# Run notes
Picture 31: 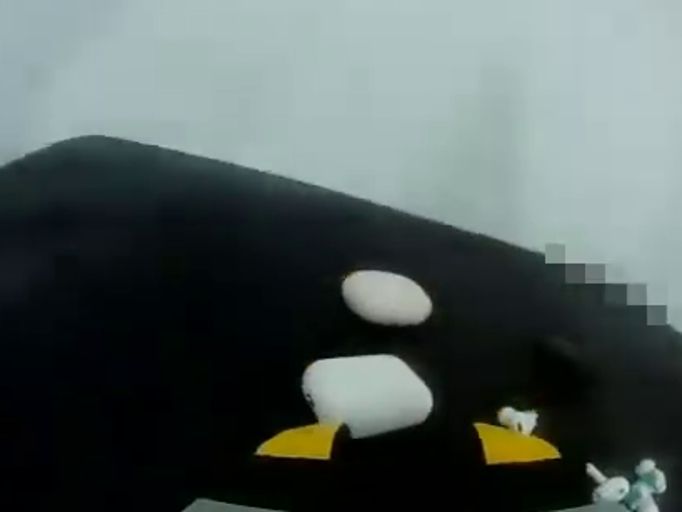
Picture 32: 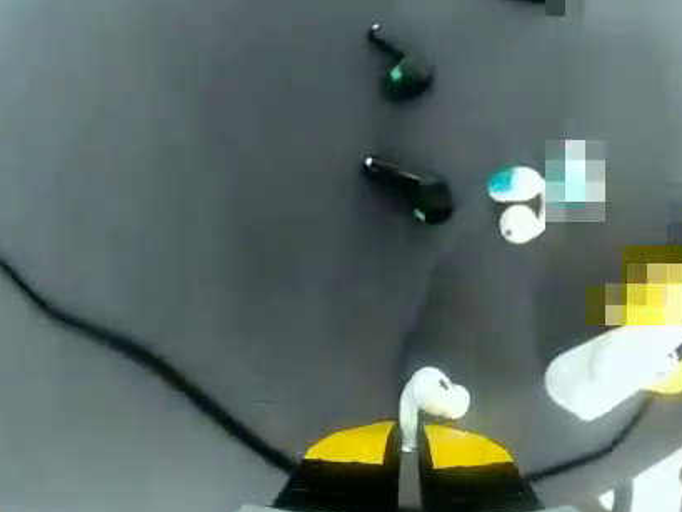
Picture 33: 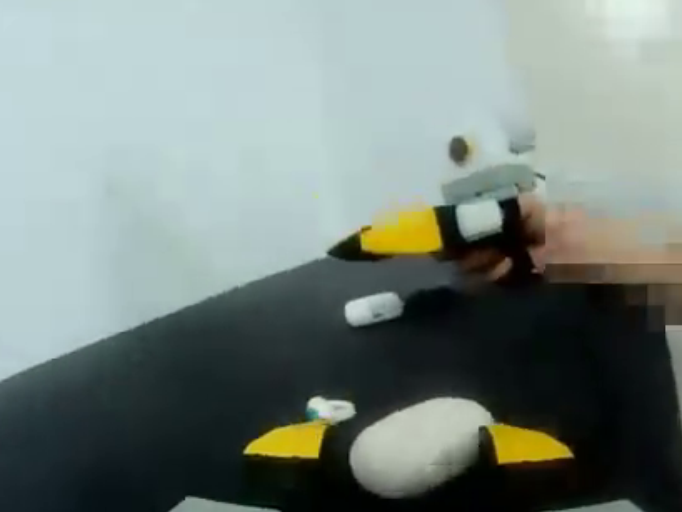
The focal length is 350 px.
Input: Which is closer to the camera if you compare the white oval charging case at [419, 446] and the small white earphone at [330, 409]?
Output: white oval charging case
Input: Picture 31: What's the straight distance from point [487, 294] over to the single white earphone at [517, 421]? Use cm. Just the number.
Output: 19.6
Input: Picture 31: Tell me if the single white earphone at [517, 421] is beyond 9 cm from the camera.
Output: Yes.
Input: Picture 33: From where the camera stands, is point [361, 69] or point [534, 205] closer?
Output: point [534, 205]
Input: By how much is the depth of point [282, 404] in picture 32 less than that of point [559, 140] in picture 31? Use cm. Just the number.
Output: 40.4
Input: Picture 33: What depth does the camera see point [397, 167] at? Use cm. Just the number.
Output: 82.8
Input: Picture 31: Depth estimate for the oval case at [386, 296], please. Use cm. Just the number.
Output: 22.1
